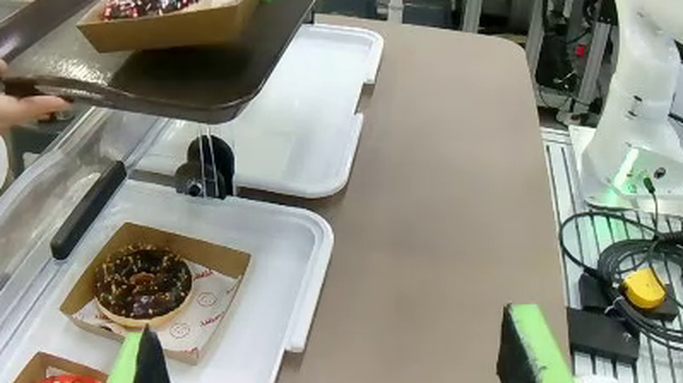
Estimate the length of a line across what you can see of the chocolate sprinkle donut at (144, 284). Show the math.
Actual span ~ 8.9 cm
Opposite edges: (96, 282), (190, 282)
Span in the image = 190 - 96 = 94 px
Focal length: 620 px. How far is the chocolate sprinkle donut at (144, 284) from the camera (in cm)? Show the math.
Distance = focal length * actual span / span in the image = 620 * 8.9 / 94 = 58.7 cm
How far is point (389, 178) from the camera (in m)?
0.75
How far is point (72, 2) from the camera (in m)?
0.63
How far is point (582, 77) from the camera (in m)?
2.63
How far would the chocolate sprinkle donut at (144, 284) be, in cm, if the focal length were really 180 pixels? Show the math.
Distance = focal length * actual span / span in the image = 180 * 8.9 / 94 = 17.0 cm
